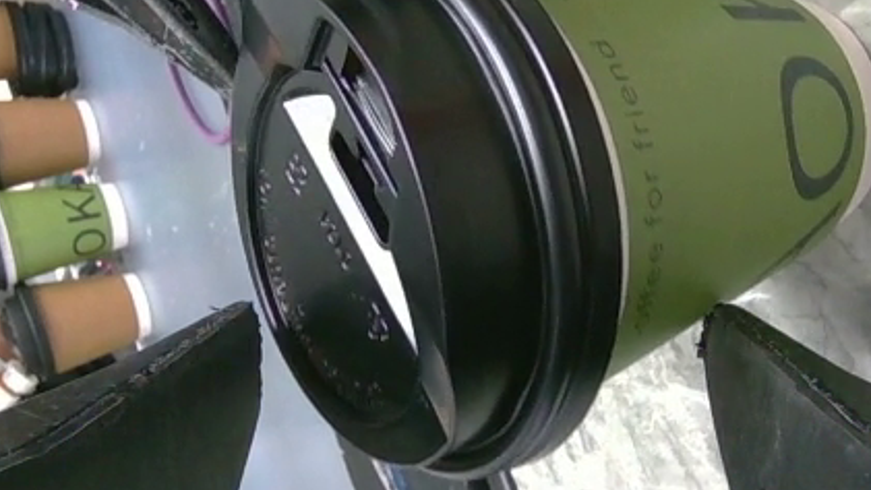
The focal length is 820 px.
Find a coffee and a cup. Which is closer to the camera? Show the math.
Coffee: at (21, 141), depth ≈ 70.1 cm
Cup: at (553, 162), depth ≈ 10.4 cm
Comparison: 10.4 < 70.1
Answer: cup
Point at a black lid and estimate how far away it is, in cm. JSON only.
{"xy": [470, 143], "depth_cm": 10.3}
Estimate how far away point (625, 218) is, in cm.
11.2
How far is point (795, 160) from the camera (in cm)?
14.4
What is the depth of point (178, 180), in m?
0.577
